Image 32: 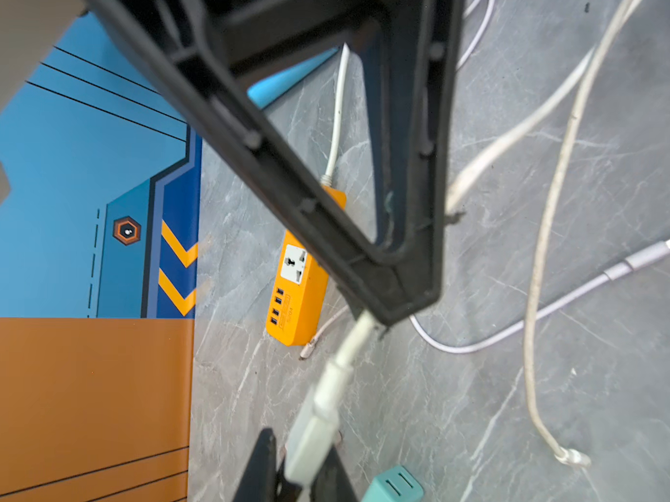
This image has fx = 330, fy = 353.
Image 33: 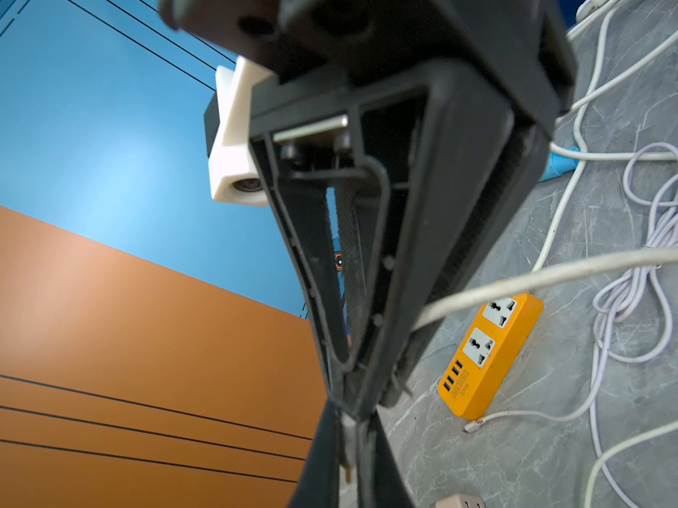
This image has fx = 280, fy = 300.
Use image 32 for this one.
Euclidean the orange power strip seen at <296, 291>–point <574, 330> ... 22 cm
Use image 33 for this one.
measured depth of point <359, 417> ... 8 cm
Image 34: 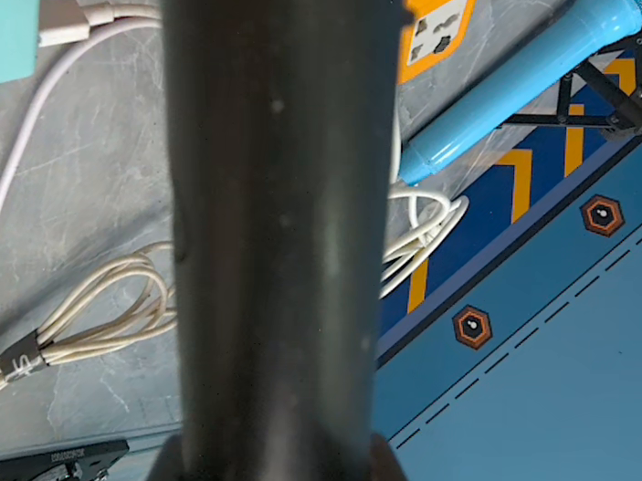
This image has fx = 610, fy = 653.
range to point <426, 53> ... 32 cm
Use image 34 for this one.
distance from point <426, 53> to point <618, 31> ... 22 cm
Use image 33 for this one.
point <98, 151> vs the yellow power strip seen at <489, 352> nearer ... The yellow power strip seen at <489, 352>
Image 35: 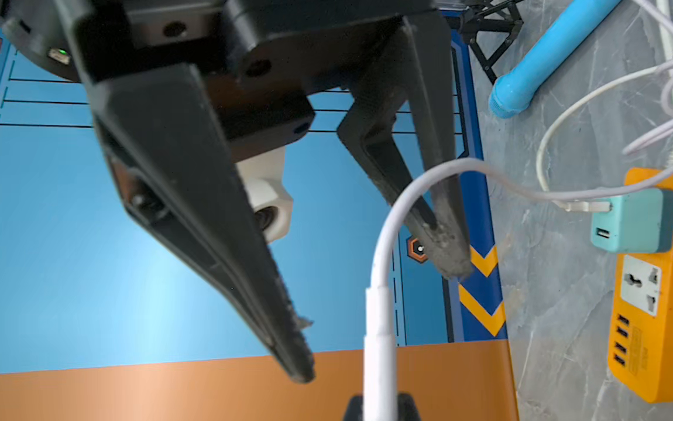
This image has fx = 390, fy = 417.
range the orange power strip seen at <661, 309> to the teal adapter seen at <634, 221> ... 7 cm
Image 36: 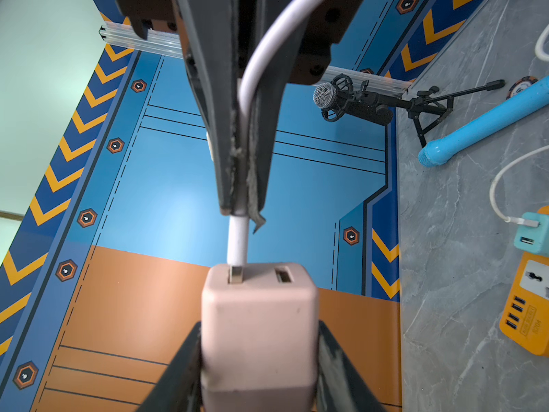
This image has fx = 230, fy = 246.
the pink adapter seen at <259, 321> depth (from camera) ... 7 cm
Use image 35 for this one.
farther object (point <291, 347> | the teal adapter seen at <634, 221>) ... The teal adapter seen at <634, 221>
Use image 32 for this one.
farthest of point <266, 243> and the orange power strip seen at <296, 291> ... Point <266, 243>
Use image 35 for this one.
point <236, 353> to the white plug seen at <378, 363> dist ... 52 cm
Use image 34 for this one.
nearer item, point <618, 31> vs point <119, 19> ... Point <119, 19>
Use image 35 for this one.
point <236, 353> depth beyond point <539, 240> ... 11 cm
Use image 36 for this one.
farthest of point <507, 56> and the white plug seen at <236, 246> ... Point <507, 56>
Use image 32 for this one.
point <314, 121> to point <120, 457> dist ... 53 cm
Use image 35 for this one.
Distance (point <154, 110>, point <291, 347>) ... 6 cm
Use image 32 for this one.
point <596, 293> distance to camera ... 21 cm
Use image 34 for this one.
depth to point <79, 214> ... 29 cm
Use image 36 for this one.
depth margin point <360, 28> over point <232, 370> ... 54 cm
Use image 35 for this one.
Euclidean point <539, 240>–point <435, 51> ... 41 cm
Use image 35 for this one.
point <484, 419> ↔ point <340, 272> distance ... 28 cm
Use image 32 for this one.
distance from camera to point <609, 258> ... 21 cm
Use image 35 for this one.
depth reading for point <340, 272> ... 60 cm
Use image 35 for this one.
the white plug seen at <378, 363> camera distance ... 8 cm
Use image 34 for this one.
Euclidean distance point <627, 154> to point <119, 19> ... 70 cm
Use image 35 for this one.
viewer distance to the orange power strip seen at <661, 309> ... 25 cm
